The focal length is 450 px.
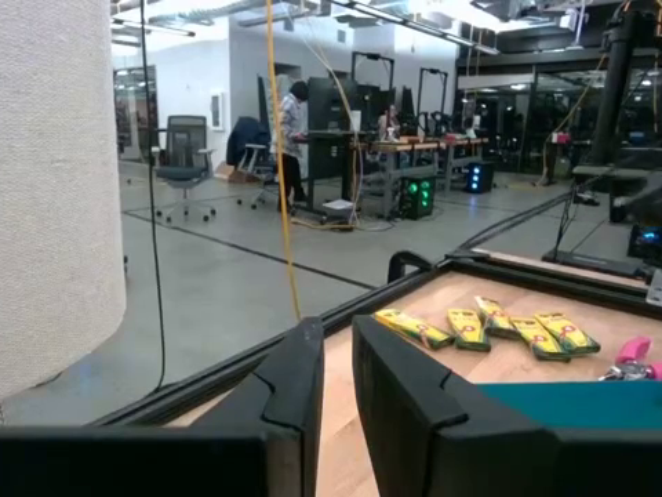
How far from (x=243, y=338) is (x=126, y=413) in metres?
2.02

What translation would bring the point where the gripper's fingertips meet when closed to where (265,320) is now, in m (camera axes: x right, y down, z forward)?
(-0.384, 0.399, 2.454)

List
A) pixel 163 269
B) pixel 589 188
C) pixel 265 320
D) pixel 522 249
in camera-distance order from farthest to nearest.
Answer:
pixel 522 249 → pixel 163 269 → pixel 265 320 → pixel 589 188

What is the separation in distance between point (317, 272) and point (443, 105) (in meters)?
3.44

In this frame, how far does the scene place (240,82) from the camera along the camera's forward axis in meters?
5.79

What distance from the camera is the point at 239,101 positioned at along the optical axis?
5.85 metres

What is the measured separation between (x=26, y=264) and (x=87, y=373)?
2119mm

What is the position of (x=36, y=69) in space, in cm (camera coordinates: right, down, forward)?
(-8.8, -5.3, 12.5)

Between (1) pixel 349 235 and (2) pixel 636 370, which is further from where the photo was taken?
(1) pixel 349 235

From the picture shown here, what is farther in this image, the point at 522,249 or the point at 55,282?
the point at 522,249

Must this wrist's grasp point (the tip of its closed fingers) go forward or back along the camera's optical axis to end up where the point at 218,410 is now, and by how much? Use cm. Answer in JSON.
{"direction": "back", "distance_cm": 4.8}

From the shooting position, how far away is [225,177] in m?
6.14

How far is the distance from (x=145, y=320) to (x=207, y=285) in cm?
64.0

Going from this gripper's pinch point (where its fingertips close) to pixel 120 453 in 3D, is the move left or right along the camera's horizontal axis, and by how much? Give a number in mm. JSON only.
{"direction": "left", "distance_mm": 17}

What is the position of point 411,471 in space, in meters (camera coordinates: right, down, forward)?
(0.012, 0.034, 0.068)

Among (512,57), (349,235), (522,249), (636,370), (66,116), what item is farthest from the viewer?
(512,57)

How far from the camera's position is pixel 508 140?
5957mm

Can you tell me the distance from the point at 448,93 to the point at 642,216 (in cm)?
577.8

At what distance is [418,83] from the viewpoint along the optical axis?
5701 millimetres

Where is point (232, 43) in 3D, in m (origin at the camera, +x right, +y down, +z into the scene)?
(-1.271, -2.625, 5.642)

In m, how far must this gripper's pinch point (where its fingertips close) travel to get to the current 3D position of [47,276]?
0.10

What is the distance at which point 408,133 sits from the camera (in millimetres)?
5460

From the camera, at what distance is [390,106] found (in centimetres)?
511.4

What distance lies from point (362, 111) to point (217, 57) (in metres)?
2.13

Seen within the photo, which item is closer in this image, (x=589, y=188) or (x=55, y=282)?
(x=55, y=282)

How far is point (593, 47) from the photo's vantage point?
5.49m

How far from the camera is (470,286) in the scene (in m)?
0.74
